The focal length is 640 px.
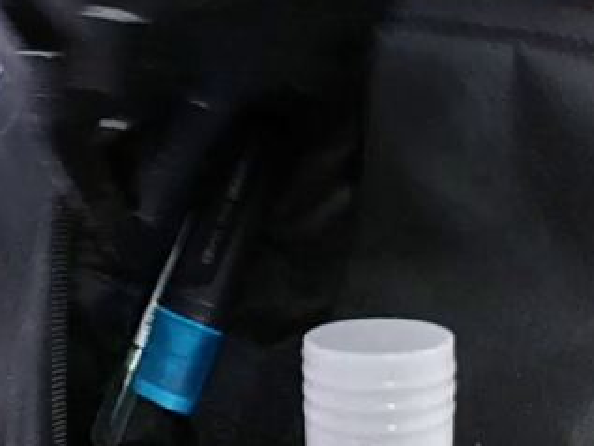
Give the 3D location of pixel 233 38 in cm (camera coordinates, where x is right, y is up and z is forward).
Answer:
(-1.0, 2.9, 10.0)

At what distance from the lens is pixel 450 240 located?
173 mm

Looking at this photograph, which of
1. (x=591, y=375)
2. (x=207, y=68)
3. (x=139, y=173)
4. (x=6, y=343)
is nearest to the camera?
(x=207, y=68)

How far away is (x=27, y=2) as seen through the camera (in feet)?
0.371

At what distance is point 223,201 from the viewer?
0.734ft

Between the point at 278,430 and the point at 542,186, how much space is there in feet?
0.361

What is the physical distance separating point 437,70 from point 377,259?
0.057m

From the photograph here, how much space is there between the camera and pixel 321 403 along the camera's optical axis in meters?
0.076

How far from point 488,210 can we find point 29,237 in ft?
0.653

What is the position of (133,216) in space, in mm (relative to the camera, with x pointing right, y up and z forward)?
(-43, 2, 167)

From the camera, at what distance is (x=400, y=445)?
73 mm

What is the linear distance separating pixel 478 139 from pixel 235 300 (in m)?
0.101

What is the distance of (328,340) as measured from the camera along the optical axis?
0.255 ft

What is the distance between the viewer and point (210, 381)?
21.8cm

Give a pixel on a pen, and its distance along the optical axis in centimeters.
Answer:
(186, 334), 21.6 centimeters

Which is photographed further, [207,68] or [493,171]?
[493,171]

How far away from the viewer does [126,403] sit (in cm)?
21.8

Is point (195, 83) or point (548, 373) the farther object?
point (548, 373)
